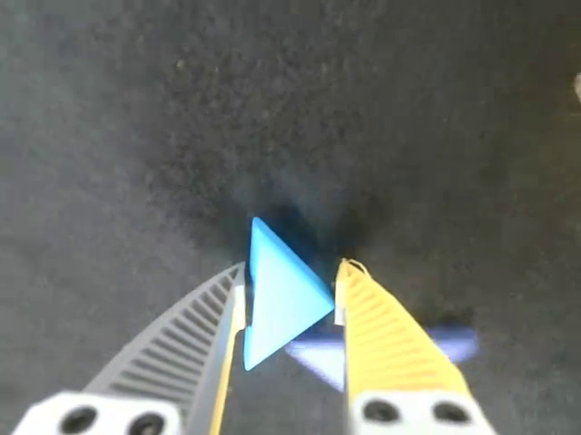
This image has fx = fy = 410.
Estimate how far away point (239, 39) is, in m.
0.090
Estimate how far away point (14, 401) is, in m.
0.137
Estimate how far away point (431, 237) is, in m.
0.115
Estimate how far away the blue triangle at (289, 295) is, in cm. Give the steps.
Physical size ~ 2.1 cm
Edges: (253, 293), (331, 298)
Size in the image = sqrt((331 - 253)**2 + (298 - 293)**2) = 78 px
Distance = focal length * physical size / size in the image = 410 * 2.1 / 78 = 11.0 cm
